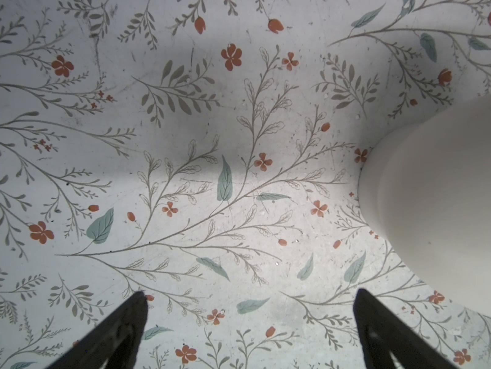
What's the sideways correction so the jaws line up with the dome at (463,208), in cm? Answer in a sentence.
The TCP must translate sideways to align with the dome at (463,208), by 9.7cm right.
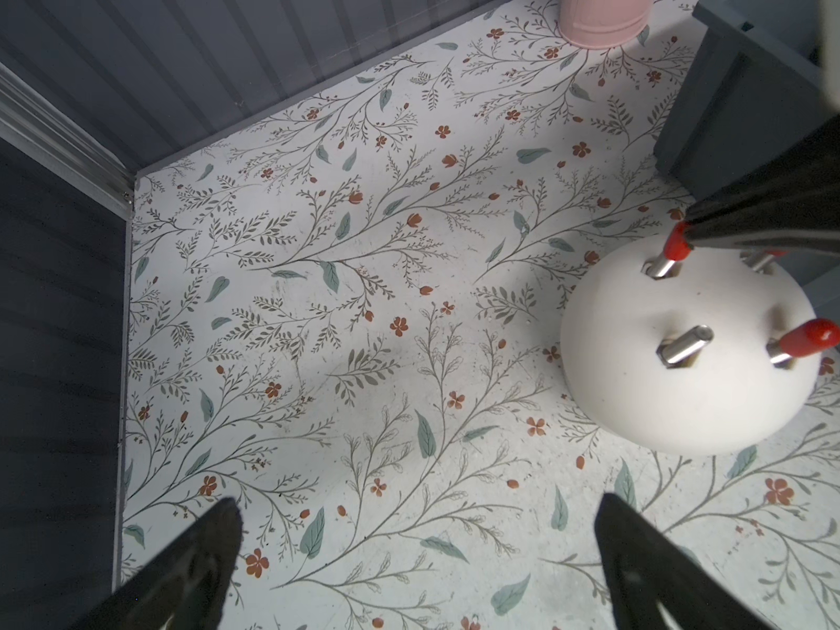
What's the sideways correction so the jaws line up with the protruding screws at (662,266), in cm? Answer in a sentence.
The TCP must translate sideways to align with the protruding screws at (662,266), by 12.1cm right.
